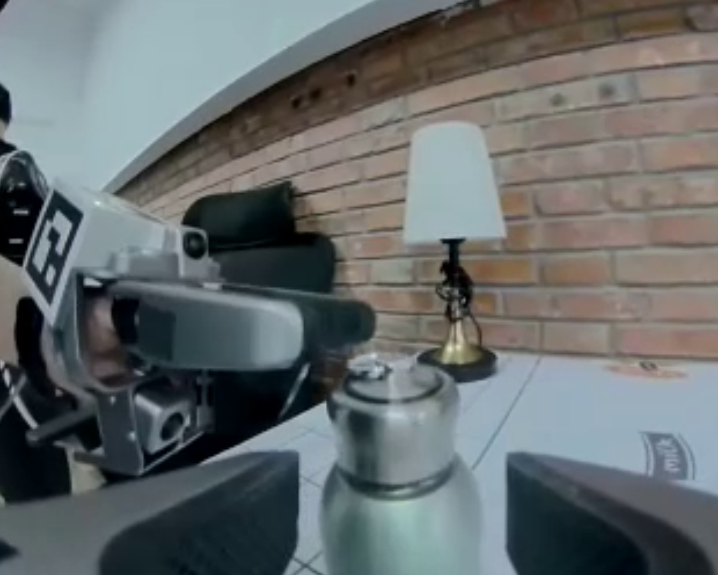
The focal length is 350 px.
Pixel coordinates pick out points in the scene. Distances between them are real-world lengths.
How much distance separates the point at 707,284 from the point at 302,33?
906 millimetres

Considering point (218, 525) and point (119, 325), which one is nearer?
point (218, 525)

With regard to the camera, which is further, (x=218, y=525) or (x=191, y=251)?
(x=191, y=251)

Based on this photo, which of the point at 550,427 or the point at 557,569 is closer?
the point at 557,569

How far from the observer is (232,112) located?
108.7 centimetres

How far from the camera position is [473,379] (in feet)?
1.613

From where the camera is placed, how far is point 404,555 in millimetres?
113

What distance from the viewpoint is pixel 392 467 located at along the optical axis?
11.8 cm

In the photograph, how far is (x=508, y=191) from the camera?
1.895 ft

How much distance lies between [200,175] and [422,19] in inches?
37.90

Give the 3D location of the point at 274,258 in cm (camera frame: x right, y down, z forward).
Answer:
(-20.8, -7.1, 85.0)

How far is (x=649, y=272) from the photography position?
44.4 cm

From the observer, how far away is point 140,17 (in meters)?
1.213

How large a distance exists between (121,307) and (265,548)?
0.399 feet

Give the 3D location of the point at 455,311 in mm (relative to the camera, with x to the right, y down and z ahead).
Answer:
(151, 39, 534)

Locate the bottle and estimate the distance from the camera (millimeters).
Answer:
(401, 571), 112 millimeters

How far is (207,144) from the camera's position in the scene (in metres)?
1.203

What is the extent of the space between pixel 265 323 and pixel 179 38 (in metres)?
1.357
